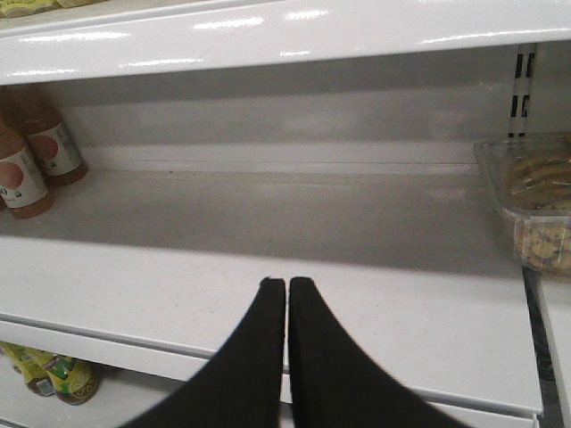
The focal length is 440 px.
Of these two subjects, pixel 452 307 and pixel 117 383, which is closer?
pixel 452 307

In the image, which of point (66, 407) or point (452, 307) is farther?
point (66, 407)

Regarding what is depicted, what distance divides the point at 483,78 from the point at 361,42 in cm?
37.2

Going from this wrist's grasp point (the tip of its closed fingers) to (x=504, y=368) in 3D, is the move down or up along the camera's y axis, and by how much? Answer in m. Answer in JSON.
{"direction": "down", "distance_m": 0.103}

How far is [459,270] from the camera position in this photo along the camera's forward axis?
45.1 cm

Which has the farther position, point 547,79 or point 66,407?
point 66,407

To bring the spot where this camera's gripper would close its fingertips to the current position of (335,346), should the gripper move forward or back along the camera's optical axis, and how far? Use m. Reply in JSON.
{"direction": "back", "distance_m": 0.039}

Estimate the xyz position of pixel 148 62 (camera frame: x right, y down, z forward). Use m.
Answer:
(-0.078, -0.079, 0.248)

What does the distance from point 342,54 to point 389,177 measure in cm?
42.9

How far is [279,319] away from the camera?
0.091m

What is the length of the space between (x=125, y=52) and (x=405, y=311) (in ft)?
1.068

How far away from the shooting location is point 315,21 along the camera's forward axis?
211mm

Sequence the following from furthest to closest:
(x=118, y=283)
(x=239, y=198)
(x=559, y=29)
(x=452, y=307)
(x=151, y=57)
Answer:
1. (x=239, y=198)
2. (x=118, y=283)
3. (x=452, y=307)
4. (x=151, y=57)
5. (x=559, y=29)

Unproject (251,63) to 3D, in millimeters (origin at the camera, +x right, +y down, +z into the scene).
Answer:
(-19, -74, 235)

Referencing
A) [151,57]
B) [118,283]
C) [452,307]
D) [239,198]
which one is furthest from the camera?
[239,198]

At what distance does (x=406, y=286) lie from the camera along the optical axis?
17.52 inches

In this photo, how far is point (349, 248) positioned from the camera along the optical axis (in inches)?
20.21

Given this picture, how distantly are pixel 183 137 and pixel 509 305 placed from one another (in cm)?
52.6

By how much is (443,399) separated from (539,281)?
0.162m

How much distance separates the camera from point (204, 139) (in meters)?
0.704

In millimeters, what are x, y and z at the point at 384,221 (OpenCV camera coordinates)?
(123, 25, 546)

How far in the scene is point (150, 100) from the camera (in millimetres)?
690

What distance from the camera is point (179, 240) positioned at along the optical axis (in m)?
0.581

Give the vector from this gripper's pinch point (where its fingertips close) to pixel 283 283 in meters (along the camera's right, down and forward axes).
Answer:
(-0.001, -0.007, 0.000)

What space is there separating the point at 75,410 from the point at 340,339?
31.53 inches

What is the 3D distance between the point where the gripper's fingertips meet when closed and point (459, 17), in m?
0.149

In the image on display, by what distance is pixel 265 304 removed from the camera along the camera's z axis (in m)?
0.099
